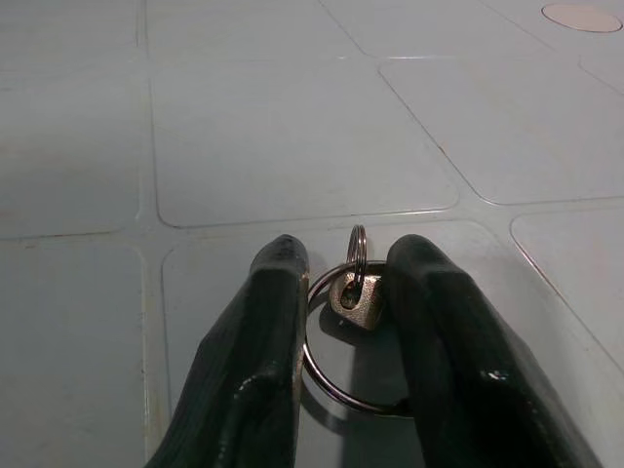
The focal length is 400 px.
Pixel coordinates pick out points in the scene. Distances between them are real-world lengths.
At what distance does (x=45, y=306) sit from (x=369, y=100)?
0.153m

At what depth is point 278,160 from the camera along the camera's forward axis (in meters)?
0.155

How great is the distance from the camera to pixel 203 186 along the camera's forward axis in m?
0.144

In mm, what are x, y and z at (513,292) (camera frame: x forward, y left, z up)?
(118, -61, -19)

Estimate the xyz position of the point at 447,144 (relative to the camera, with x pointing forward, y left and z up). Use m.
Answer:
(0.167, -0.057, 0.036)

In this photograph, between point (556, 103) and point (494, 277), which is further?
point (556, 103)

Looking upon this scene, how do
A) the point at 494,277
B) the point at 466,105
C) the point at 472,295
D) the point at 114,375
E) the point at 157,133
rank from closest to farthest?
1. the point at 472,295
2. the point at 114,375
3. the point at 494,277
4. the point at 157,133
5. the point at 466,105

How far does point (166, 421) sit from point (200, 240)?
2.16 inches

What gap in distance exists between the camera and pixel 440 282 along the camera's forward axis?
0.074 m

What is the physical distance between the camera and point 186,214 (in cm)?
13.4

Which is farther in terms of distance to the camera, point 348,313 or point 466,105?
point 466,105

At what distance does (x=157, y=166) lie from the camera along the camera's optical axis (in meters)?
0.151

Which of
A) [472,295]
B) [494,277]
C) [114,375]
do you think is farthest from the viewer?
[494,277]

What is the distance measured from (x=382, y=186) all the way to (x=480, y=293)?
80 millimetres

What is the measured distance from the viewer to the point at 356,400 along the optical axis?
0.088 metres

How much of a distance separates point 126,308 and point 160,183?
2.07 inches

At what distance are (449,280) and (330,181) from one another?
0.263 ft

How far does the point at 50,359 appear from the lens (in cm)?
9.8

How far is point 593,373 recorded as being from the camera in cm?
10.2

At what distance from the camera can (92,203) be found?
0.450 feet

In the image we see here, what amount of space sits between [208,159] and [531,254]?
0.121m

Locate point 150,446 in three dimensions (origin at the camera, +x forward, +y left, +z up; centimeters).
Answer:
(8.6, 3.5, -4.7)

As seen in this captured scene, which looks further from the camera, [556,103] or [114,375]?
[556,103]
